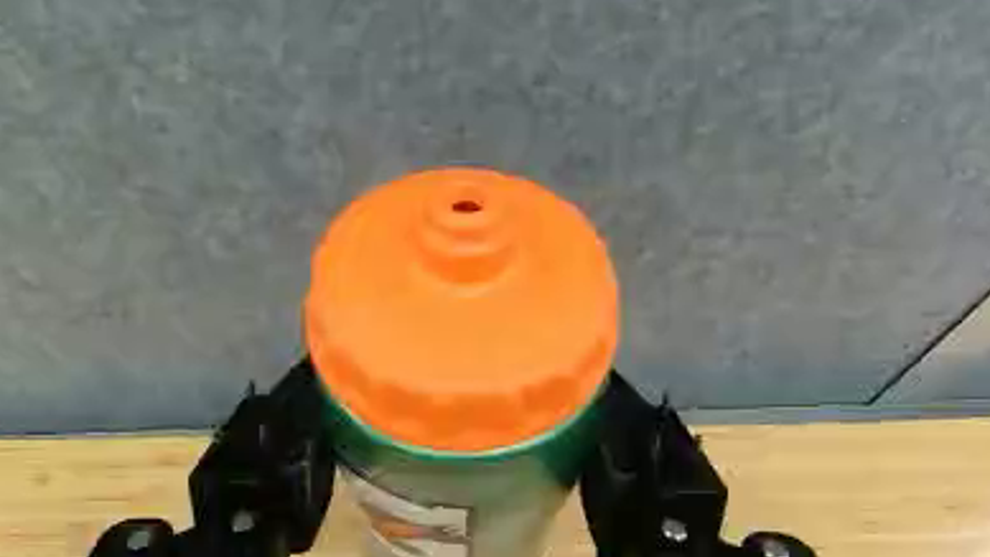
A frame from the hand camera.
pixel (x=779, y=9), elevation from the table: 24 cm
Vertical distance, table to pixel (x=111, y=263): 12 cm
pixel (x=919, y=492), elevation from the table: 0 cm
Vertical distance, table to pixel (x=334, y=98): 21 cm
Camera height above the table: 33 cm
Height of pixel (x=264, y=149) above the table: 18 cm
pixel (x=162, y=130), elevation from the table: 19 cm
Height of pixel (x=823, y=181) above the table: 17 cm
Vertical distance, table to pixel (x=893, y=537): 0 cm
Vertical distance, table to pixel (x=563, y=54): 22 cm
